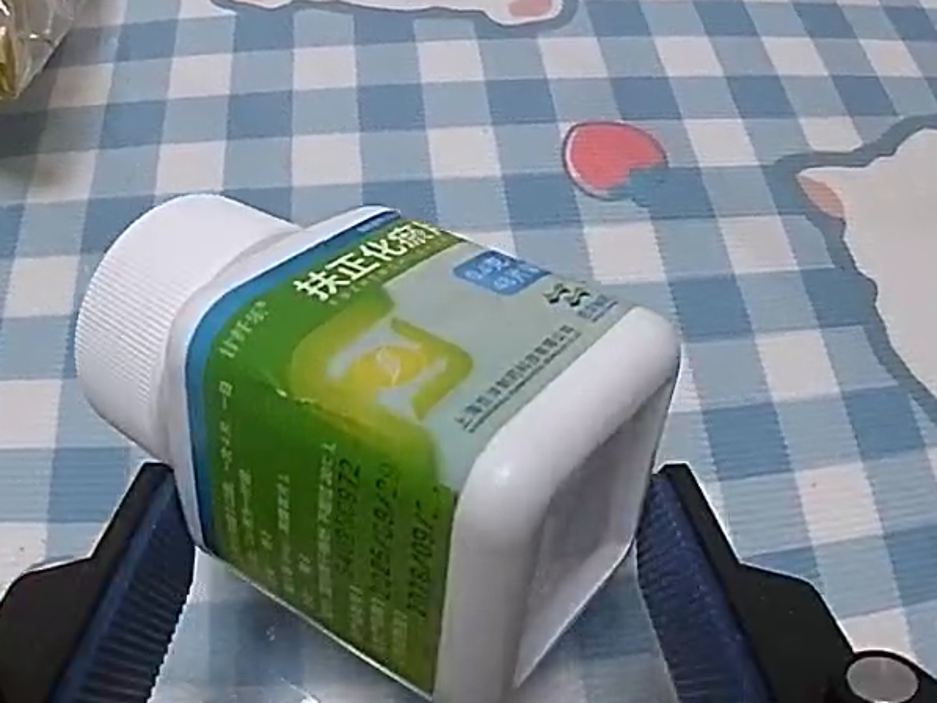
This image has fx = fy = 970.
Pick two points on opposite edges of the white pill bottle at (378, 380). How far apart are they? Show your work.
True size ≈ 4.6 cm
Edge pixels: (253, 583), (466, 240)
Size in the image = sqrt((466 - 253)^2 + (583 - 240)^2) = 404 px
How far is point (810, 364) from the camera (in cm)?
18.0
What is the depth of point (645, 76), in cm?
22.8
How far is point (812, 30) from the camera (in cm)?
24.2
